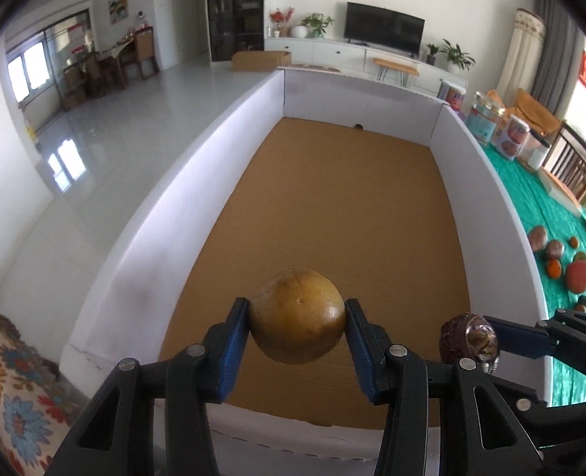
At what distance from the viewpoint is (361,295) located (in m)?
0.213

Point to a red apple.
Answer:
(577,277)

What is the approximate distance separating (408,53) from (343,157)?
278.6 cm

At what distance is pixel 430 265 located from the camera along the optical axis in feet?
0.766

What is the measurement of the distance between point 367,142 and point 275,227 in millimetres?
236

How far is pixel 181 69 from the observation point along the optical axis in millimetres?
2705

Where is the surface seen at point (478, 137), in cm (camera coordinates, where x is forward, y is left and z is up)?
(43.1, -45.9, 25.2)

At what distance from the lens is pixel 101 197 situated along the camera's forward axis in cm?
112.7

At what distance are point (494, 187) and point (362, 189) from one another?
0.167 metres

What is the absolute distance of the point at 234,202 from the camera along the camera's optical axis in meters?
0.280

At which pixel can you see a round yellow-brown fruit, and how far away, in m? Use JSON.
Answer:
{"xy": [297, 321], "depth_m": 0.098}

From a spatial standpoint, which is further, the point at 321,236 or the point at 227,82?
the point at 227,82

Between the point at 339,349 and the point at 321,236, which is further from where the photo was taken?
the point at 321,236

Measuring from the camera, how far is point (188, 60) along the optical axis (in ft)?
9.975

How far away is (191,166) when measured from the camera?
19.9 centimetres

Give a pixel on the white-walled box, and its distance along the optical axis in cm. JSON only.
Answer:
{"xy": [236, 147], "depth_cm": 27.5}

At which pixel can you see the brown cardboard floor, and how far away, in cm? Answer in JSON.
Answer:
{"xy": [338, 202], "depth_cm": 28.3}

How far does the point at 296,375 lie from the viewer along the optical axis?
6.66 inches

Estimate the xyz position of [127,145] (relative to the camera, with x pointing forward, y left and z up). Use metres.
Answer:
(1.463, 1.285, 0.725)

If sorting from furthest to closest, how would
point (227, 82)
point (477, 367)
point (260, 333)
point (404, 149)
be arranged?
point (227, 82)
point (404, 149)
point (260, 333)
point (477, 367)

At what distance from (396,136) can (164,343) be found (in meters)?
0.466
